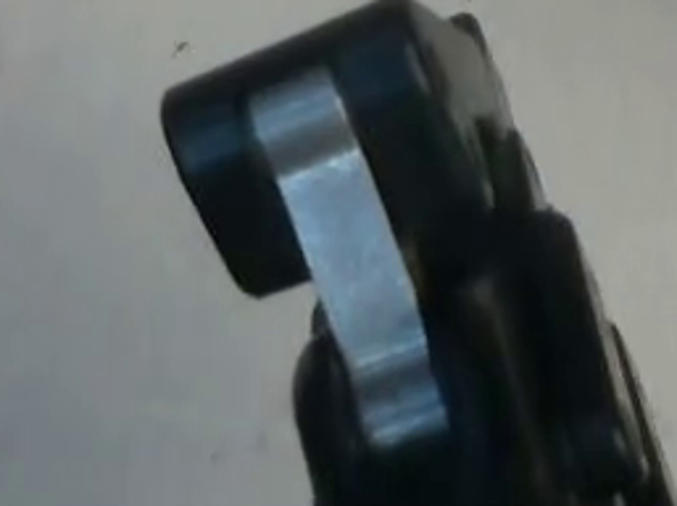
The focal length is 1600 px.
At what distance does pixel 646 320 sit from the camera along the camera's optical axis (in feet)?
1.727

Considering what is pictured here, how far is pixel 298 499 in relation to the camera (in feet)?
1.746

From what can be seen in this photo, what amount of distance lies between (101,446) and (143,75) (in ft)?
0.405

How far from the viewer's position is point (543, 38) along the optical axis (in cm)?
49.4

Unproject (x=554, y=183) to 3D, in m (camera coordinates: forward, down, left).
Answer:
(0.508, -0.022, -0.067)

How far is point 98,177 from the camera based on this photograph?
48.9 cm

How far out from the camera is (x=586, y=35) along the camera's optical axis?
495 millimetres

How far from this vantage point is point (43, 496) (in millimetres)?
519

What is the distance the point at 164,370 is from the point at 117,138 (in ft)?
0.255

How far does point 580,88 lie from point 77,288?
16.7 cm

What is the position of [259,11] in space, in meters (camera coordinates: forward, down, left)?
(0.480, -0.072, 0.024)

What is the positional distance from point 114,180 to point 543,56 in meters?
0.136

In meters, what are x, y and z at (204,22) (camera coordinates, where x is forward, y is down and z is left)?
(0.479, -0.069, 0.040)

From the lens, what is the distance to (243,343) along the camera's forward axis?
0.512 metres

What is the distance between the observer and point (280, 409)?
0.520m

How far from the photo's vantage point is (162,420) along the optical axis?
0.516 m
